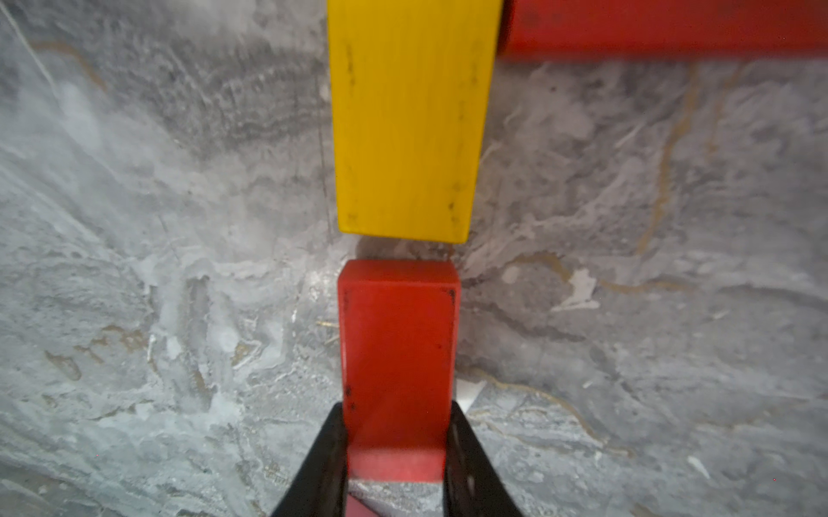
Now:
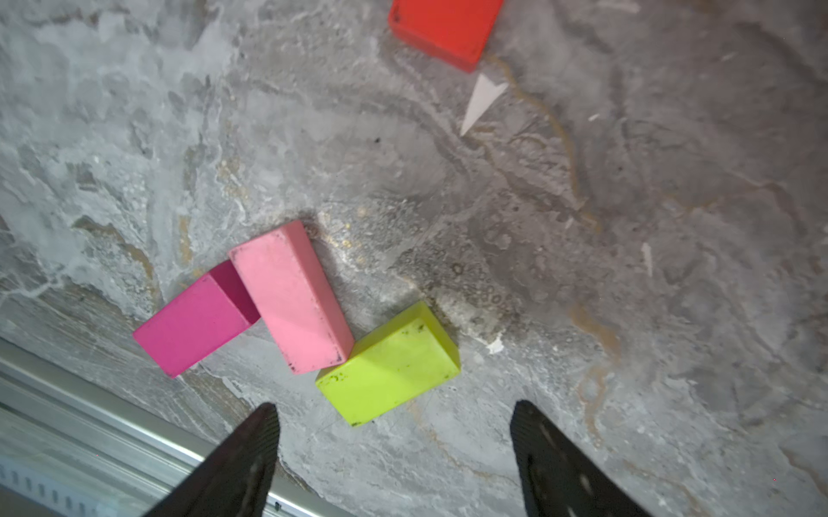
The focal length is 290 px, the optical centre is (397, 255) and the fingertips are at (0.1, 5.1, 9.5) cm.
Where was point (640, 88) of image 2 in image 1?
[629, 356]
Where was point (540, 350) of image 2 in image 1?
out of view
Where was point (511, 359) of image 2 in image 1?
out of view
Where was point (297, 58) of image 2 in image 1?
[291, 401]
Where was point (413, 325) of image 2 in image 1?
out of view
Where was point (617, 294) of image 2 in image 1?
[676, 494]
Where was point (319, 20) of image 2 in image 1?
[297, 376]
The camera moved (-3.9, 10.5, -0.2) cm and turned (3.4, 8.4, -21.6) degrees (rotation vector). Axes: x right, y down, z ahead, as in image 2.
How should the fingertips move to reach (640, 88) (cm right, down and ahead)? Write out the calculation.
Match in image 1: (629, 356)
Lens distortion: small
Without the rotation = (629, 356) rotated by (-3.4, -8.4, 21.6) degrees = (521, 432)
Disparity in y = 432 − 88 = 344 px
Pixels from centre = 432 − 255 = 177 px
Depth = (focal length × move down − pixels from centre × move ahead) ÷ disparity = (290 × 10.5 − 177 × (-0.2)) ÷ 344 = (3045 − (-35.4)) ÷ 344 = 3080.4 ÷ 344 = 9.0 cm
Right of the camera ≈ 7.6 cm
Down from the camera ≈ -4.8 cm
From the fingertips = (right, down, depth) − fingertips = (7.6, -4.8, 9.0) − (0.1, 5.1, 9.5) = (7.5, -9.9, -0.5) cm
Between the fingers? no
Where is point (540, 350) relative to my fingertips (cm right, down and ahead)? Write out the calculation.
Match in image 1: out of view, so can't triangulate
Estimated depth ≈ 12.8 cm
Right of the camera ≈ 6.3 cm
Down from the camera ≈ 3.9 cm
From the fingertips = (right, down, depth) − fingertips = (6.3, 3.9, 12.8) − (0.1, 5.1, 9.5) = (6.2, -1.2, 3.3) cm
Between the fingers? no
